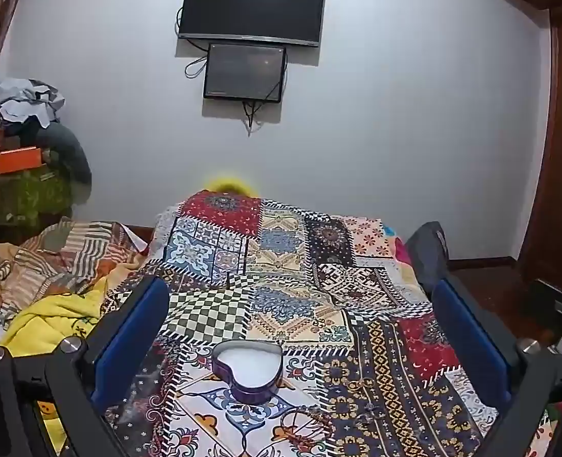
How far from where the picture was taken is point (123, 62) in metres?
1.395

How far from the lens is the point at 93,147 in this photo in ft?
5.091

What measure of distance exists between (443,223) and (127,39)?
7.268 ft

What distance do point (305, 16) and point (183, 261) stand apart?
1.318m

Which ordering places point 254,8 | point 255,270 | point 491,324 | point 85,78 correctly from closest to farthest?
point 491,324 → point 255,270 → point 254,8 → point 85,78

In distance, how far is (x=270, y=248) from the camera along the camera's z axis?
89.2cm

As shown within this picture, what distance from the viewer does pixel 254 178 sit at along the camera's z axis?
1.681m

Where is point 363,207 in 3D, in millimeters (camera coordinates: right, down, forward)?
(474, -118, 1773)

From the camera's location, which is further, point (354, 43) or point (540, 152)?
point (540, 152)

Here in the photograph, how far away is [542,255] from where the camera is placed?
159.8cm

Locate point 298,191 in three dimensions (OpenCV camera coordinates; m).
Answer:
(0.094, -0.201, 1.723)

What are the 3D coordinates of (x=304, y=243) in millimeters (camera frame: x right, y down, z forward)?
(68, 43, 924)

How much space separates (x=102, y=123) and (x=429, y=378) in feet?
6.056

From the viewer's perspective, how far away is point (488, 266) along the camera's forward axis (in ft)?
6.505

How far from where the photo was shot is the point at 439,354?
1.381ft

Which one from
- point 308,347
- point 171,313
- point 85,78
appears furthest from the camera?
point 85,78

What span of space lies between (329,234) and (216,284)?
397mm

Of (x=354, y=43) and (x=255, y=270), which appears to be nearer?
(x=255, y=270)

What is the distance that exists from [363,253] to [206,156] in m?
1.054

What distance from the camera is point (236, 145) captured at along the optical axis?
5.284 feet

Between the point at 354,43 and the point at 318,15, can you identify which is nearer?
the point at 318,15

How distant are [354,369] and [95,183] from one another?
176.8 centimetres

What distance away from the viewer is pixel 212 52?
1.354 meters
